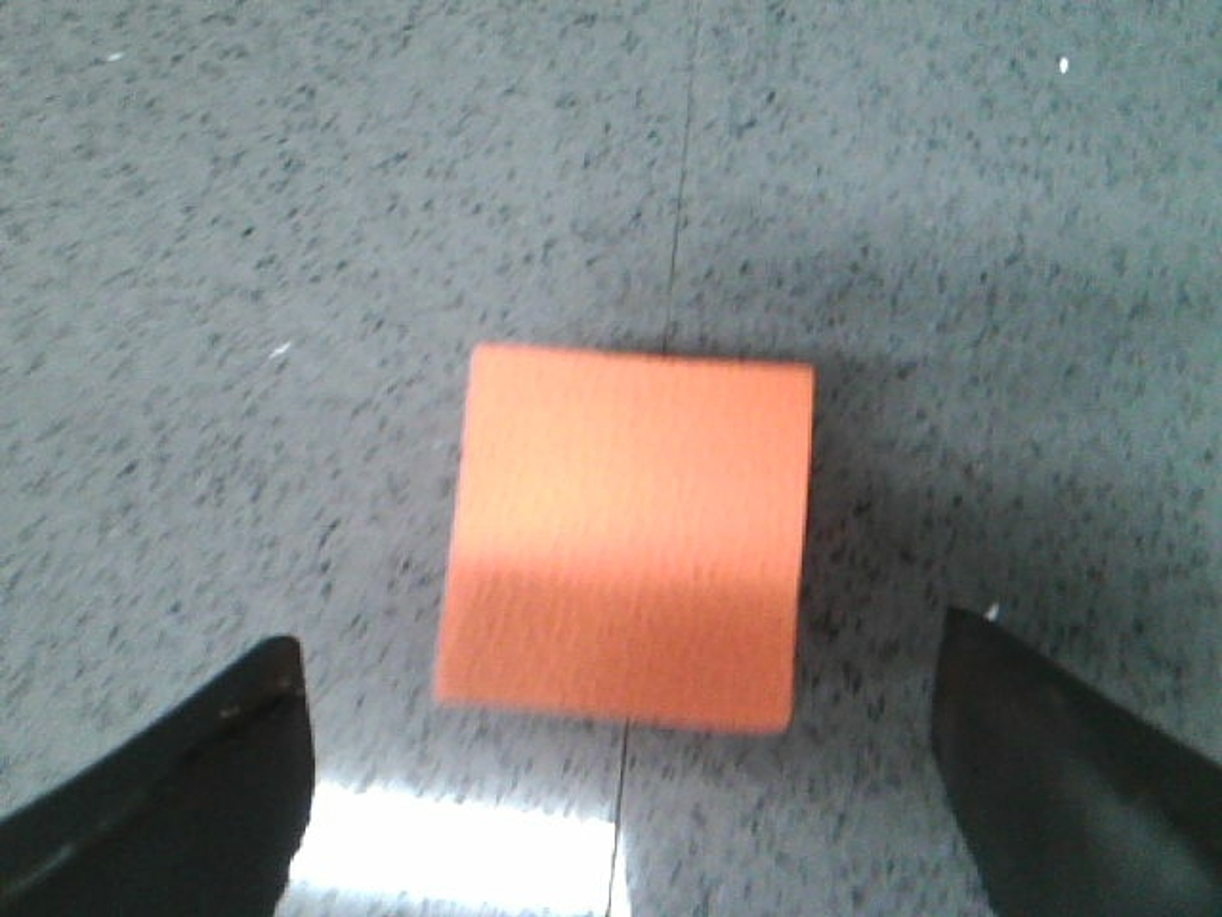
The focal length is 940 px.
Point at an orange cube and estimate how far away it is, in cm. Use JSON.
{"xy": [631, 516], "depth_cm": 16.2}
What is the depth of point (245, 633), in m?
0.22
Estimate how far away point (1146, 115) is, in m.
0.23
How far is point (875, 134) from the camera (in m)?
0.24
